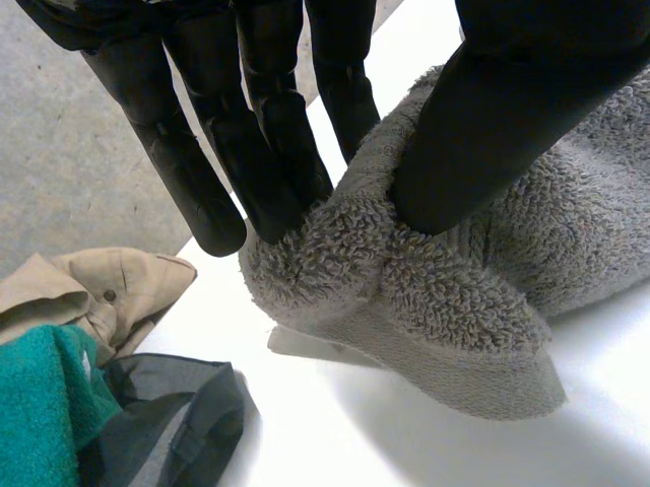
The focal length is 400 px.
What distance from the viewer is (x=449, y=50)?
47.8 centimetres

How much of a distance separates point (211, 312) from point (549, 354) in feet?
1.131

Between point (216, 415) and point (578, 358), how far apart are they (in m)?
0.196

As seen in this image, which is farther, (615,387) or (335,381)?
(335,381)

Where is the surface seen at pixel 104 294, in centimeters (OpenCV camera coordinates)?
(-30.0, 6.5, 53.5)

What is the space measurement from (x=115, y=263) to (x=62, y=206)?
0.529 ft

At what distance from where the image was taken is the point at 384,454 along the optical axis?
0.206m

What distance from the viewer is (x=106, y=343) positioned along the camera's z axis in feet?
1.527

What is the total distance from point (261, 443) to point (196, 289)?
28.9 centimetres

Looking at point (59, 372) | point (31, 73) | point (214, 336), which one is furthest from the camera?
point (31, 73)

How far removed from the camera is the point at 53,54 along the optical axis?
556mm

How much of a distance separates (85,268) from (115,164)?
0.626ft

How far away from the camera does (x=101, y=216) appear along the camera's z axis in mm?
627

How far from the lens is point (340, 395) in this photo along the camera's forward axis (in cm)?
25.0

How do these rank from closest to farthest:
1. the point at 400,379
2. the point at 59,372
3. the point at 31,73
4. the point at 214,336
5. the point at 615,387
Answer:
the point at 615,387
the point at 400,379
the point at 59,372
the point at 214,336
the point at 31,73

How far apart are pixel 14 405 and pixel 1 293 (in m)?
0.273

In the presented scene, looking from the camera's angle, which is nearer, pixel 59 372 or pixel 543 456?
pixel 543 456

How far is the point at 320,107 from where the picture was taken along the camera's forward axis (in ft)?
2.264

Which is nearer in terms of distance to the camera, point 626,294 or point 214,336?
point 626,294

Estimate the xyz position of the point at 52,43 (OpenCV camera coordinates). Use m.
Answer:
(-0.383, -0.286, 0.553)

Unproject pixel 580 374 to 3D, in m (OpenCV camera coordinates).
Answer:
(0.110, 0.056, 0.171)

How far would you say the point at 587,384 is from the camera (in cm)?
16.7

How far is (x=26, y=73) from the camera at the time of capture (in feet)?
1.791
